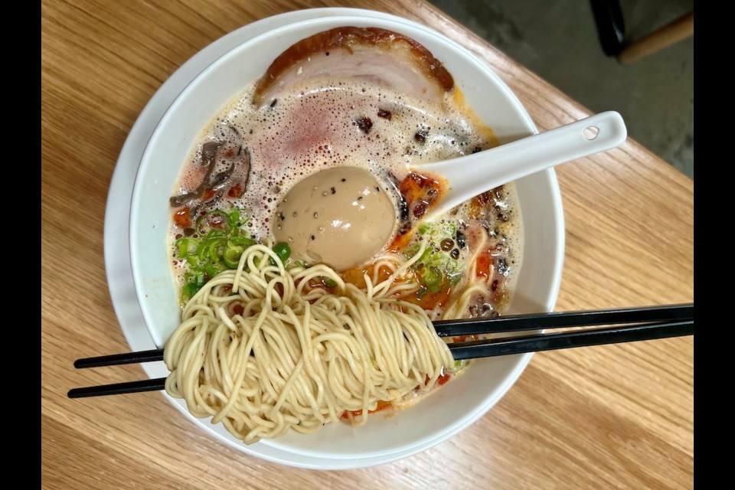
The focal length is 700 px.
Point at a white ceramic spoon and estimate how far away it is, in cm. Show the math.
Position in the image: (524, 157)
Endpoints: (426, 217), (624, 123)
Span in pixels = √((624 - 426)² + (217 - 123)²) = 219 px
Physical span ≈ 7.9 cm
Depth = focal length × physical span / span in pixels = 700 × 7.9 / 219 = 25.3 cm
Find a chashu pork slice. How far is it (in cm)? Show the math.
Position in the image: (357, 63)
Endpoints: (271, 63), (442, 65)
Span in pixels = √((442 - 271)² + (65 - 63)²) = 171 px
Physical span ≈ 6.2 cm
Depth = focal length × physical span / span in pixels = 700 × 6.2 / 171 = 25.4 cm
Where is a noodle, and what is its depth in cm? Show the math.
Position in the image: (297, 348)
Endpoints: (164, 355), (439, 339)
Span in pixels = √((439 - 164)² + (355 - 339)²) = 275 px
Physical span ≈ 9.9 cm
Depth = focal length × physical span / span in pixels = 700 × 9.9 / 275 = 25.2 cm
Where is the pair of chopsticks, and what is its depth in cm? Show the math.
Position in the image: (480, 349)
Endpoints: (66, 395), (691, 317)
Span in pixels = √((691 - 66)² + (395 - 317)²) = 630 px
Physical span ≈ 22.3 cm
Depth = focal length × physical span / span in pixels = 700 × 22.3 / 630 = 24.8 cm
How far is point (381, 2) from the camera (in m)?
0.283
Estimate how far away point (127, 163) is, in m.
0.254
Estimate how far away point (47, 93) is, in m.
0.273
